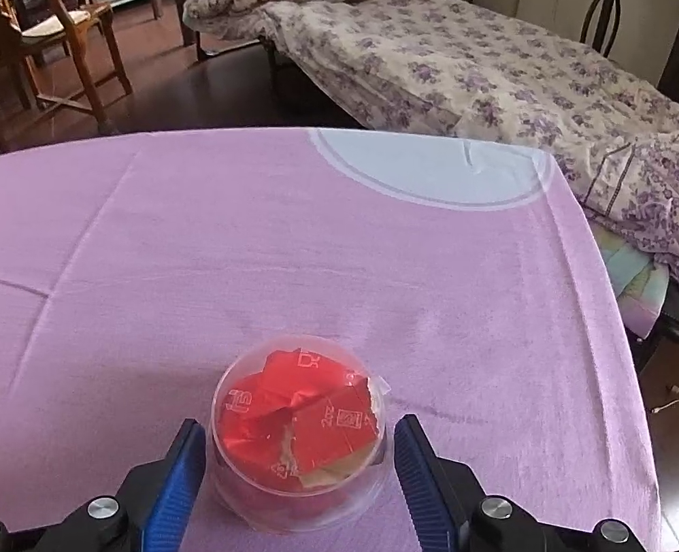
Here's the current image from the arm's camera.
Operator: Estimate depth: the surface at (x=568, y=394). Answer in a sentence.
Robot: From the viewpoint of this photo, the surface at (x=568, y=394) is 13.9 centimetres away.
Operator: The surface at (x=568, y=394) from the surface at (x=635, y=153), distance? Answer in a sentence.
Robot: The Euclidean distance from the surface at (x=568, y=394) to the surface at (x=635, y=153) measures 47.8 centimetres.
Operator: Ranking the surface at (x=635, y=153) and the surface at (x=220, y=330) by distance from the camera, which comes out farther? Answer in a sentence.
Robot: Ranking the surface at (x=635, y=153) and the surface at (x=220, y=330) by depth, the farther comes out as the surface at (x=635, y=153).
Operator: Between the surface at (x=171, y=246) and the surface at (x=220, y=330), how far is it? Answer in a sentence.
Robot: The straight-line distance between the surface at (x=220, y=330) and the surface at (x=171, y=246) is 5.5 centimetres.
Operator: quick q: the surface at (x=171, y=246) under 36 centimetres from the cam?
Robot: yep
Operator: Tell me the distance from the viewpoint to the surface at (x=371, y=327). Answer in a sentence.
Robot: The estimated depth of the surface at (x=371, y=327) from the camera is 15.6 centimetres.
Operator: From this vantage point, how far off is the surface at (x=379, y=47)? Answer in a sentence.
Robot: The z-distance from the camera to the surface at (x=379, y=47) is 71.9 centimetres.
